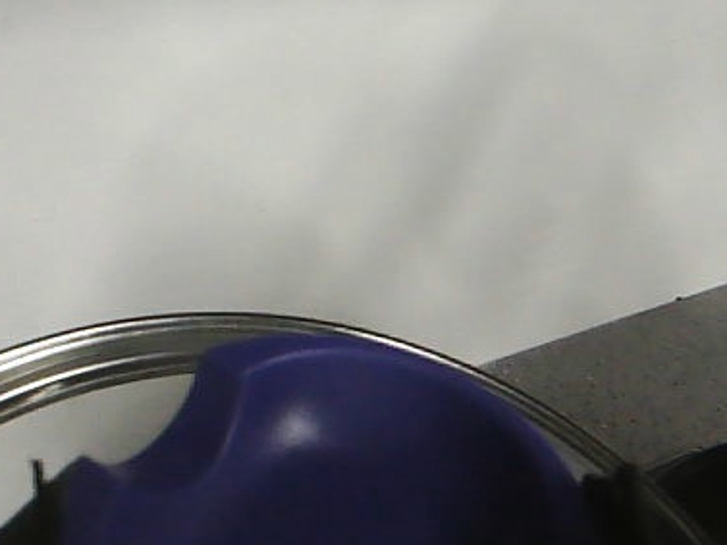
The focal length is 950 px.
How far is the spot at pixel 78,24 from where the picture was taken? About 30.9 cm
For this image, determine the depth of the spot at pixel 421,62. About 39.5 cm
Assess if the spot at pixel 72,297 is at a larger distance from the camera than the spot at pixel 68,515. Yes
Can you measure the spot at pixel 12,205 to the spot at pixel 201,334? About 16.6 cm
